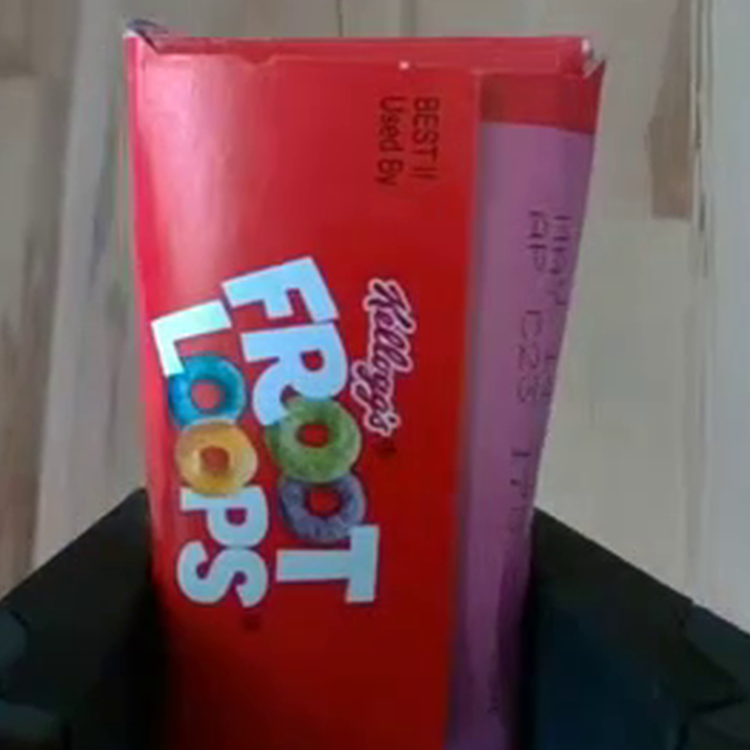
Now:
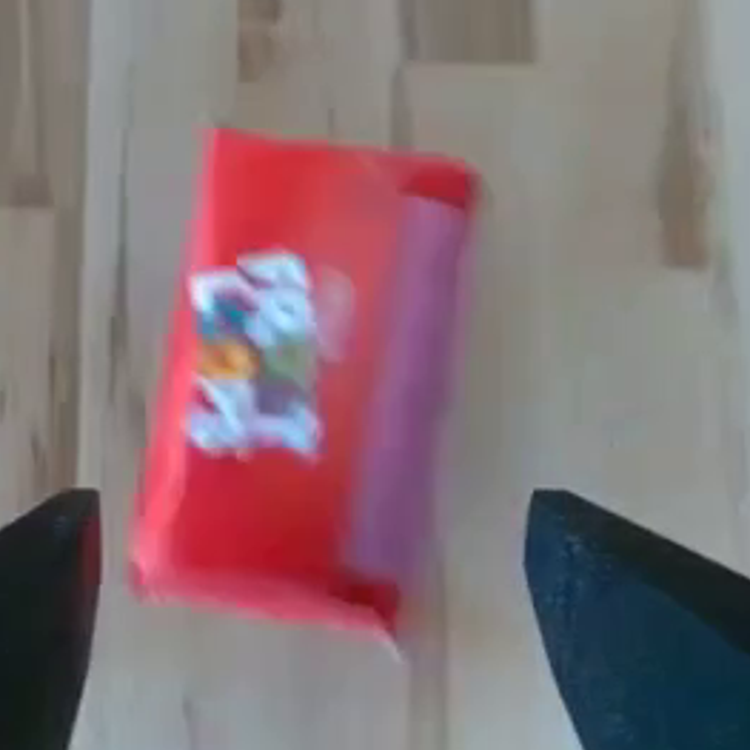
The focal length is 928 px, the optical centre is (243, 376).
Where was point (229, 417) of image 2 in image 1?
moved
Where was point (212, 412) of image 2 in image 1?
moved
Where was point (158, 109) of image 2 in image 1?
out of view
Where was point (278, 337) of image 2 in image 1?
moved
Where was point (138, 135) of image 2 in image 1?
[135, 12]
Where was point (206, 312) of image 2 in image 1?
moved
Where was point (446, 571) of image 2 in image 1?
hidden
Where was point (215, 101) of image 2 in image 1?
out of view
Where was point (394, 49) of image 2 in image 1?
out of view
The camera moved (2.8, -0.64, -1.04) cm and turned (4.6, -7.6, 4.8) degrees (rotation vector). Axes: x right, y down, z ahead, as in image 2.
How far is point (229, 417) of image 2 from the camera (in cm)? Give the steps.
In image 1: it moved, so can't triangulate
Depth ≈ 12.8 cm
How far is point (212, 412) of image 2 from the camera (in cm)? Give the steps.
In image 1: it moved, so can't triangulate
Depth ≈ 12.9 cm
